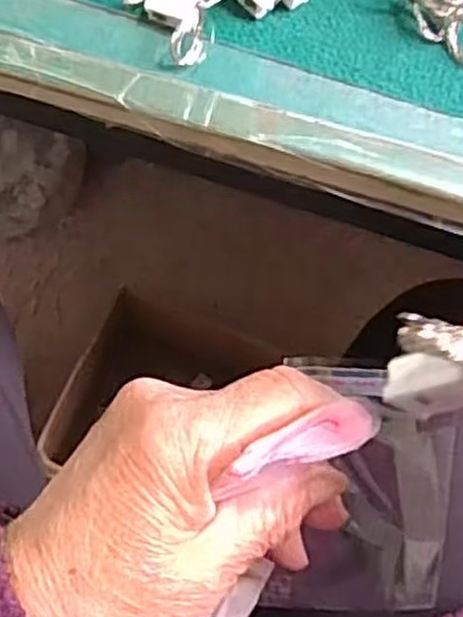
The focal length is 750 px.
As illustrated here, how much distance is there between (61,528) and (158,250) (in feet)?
2.490

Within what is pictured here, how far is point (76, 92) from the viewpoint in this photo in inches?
15.10

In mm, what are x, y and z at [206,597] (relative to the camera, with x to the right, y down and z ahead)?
(-8, 85, 232)

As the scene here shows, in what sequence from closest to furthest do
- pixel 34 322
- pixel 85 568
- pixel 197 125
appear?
pixel 85 568, pixel 197 125, pixel 34 322

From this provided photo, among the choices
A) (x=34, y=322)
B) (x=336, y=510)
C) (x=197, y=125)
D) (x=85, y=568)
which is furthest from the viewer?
(x=34, y=322)

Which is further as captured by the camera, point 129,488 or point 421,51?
point 421,51

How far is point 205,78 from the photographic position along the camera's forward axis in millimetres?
388

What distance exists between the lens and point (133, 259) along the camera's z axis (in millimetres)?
968

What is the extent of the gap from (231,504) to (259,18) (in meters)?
0.271

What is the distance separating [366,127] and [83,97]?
0.486 ft

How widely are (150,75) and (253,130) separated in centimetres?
6.2

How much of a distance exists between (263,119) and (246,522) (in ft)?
0.701

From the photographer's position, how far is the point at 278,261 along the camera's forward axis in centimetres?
96.3

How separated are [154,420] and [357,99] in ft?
0.777

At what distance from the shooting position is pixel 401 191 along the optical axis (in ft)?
1.282

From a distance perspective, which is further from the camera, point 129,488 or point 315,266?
point 315,266

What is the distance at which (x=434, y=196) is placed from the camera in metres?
0.387

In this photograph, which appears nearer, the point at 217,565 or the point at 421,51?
the point at 217,565

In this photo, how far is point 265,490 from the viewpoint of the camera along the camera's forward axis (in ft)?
0.810

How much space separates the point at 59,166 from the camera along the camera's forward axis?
0.862m

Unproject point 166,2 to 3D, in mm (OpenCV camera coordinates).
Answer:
(-34, -163, 388)

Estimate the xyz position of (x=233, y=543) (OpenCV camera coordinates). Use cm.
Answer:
(0.0, 7.1, 23.8)

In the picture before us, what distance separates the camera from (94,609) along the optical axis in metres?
0.220
